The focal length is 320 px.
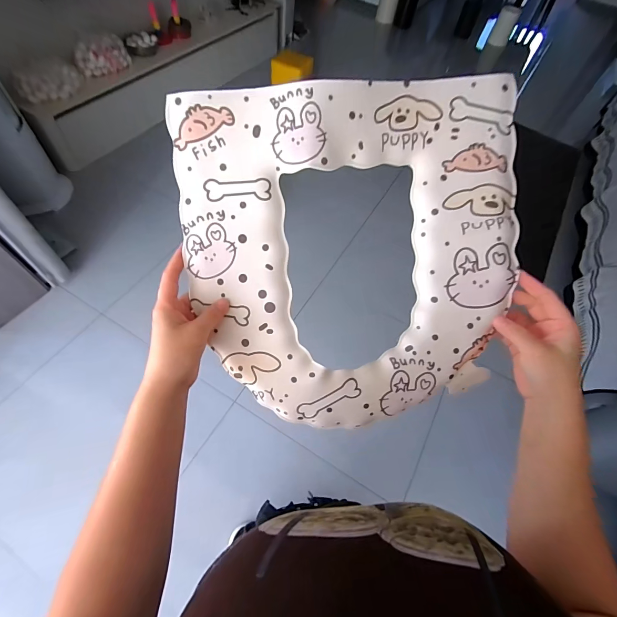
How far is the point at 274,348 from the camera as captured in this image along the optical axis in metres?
0.388

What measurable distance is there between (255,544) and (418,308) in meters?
0.298

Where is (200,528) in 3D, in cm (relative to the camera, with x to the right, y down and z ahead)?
(-44.9, 91.7, 133.9)

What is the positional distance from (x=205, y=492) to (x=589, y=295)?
6.534 feet

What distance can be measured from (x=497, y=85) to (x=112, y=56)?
2447 mm

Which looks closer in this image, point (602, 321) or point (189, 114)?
point (189, 114)

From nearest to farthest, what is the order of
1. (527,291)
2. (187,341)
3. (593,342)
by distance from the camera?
(187,341)
(527,291)
(593,342)

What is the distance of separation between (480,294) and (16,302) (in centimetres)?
195.3

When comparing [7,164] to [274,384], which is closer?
[274,384]

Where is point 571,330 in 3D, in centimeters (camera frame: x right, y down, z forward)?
(28.0, 2.4, 34.3)

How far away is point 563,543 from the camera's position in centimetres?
31.5

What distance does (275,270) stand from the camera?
37.8 centimetres

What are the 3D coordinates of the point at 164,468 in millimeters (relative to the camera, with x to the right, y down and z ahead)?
(-145, 161, 324)

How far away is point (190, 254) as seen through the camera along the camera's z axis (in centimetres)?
36.9

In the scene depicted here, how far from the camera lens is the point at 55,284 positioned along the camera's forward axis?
160.0 cm

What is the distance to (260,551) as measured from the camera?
217 millimetres

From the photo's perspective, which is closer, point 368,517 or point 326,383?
point 368,517

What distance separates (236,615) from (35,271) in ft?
5.933

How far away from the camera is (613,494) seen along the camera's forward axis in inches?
54.19

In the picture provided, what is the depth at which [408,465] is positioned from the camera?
1391mm

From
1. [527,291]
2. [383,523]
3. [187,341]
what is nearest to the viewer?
[383,523]

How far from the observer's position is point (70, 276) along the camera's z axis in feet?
5.436

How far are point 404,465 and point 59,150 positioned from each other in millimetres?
2529
